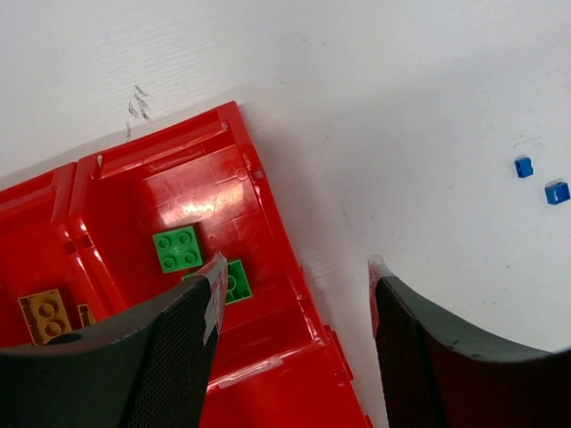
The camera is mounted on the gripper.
Along the direction of approach, how far does the green block located at (177, 245) lie ahead of the tips? [centimeters] Return JSON.
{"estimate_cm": 9.1}
How much left-right adjustment before the fingers are lined up with the green block located at (177, 245)? [centimeters] Return JSON. Count right as positive.
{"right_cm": -9.8}
